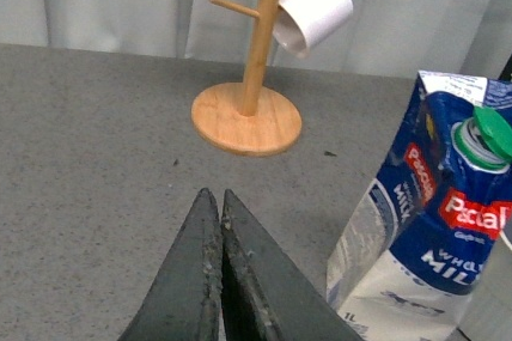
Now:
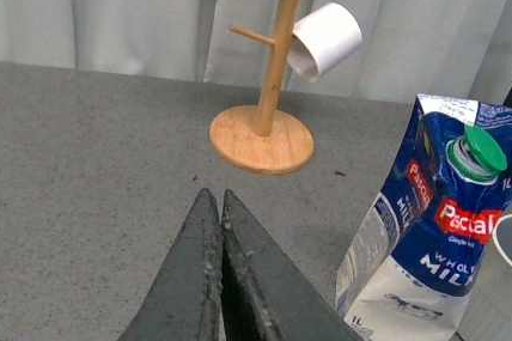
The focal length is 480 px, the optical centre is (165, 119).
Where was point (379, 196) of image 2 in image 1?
[374, 183]
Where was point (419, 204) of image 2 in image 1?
[420, 193]
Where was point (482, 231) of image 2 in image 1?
[493, 225]
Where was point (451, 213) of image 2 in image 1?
[459, 207]
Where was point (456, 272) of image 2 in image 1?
[463, 270]
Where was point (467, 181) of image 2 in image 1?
[476, 169]
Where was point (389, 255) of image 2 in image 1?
[386, 249]
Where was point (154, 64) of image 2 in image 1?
[132, 40]
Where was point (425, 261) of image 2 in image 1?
[427, 258]
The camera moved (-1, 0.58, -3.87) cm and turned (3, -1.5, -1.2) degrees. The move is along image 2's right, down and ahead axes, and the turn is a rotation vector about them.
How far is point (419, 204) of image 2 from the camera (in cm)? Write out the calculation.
Match in image 1: (420, 193)
Lens distortion: small
Corrected for the turn = (420, 193) rotated by (-3, 1.5, 1.2) degrees = (437, 226)
Parallax in y = 226 - 204 = 22 px
Pixels from centre = 226 - 119 = 107 px
Depth = (focal length × move down - pixels from centre × move ahead) / parallax = (480 × 0.58 - 107 × (-3.87)) / 22 = (278.4 - (-414.09)) / 22 = 692.49 / 22 = 31.5 cm
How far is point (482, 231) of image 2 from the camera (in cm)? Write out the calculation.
Match in image 1: (493, 225)
Lens distortion: small
Corrected for the turn = (493, 225) rotated by (-3, 1.5, 1.2) degrees = (514, 261)
Parallax in x = 514 - 482 = 32 px
Pixels from centre = 514 - 165 = 349 px
Depth = (focal length × move right - pixels from centre × move ahead) / parallax = (480 × (-1) - 349 × (-3.87)) / 32 = (-480 - (-1350.63)) / 32 = 870.63 / 32 = 27.2 cm
